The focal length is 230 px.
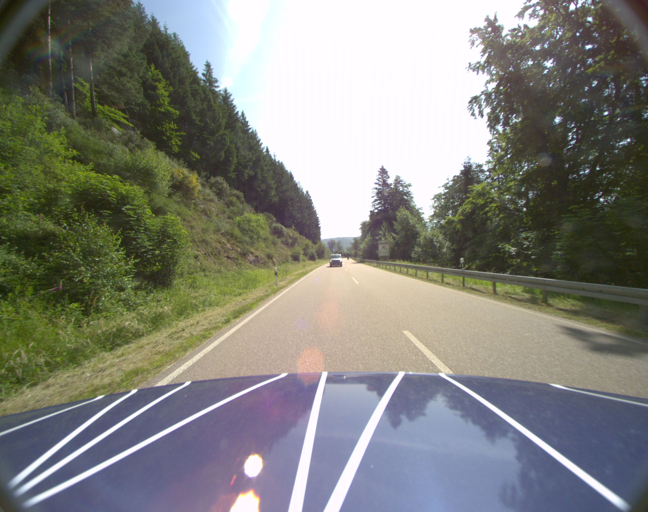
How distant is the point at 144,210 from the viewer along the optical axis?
7986mm

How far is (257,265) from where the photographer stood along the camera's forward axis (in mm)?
23194

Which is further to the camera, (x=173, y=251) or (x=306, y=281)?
(x=306, y=281)

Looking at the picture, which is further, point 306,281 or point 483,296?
point 306,281

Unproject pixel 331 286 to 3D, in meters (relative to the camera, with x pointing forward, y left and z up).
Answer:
(12.60, -0.36, -1.54)

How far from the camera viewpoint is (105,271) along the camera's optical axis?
5.73 metres

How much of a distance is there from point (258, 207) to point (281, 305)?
60863 mm

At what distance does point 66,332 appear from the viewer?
470cm

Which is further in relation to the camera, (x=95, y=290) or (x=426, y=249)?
(x=426, y=249)

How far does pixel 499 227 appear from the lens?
18172 millimetres

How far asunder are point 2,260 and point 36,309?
6.20ft

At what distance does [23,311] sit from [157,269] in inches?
176

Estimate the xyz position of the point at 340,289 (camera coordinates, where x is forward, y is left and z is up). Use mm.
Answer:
(11344, -751, -1538)

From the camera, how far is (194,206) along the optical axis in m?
24.5

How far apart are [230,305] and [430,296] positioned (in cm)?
785

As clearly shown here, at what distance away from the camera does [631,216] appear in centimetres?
679

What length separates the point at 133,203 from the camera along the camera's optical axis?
7972 mm

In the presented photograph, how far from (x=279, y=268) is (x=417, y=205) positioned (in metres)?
64.4

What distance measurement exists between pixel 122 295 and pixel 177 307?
1493mm

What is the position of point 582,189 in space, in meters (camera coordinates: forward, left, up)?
(15.70, -17.75, 4.78)

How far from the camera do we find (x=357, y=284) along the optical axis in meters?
13.1

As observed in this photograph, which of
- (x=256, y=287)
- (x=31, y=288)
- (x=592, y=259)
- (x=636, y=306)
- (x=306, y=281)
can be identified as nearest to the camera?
(x=636, y=306)

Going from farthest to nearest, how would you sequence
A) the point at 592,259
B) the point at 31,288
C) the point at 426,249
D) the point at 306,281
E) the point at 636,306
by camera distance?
the point at 426,249
the point at 306,281
the point at 592,259
the point at 31,288
the point at 636,306
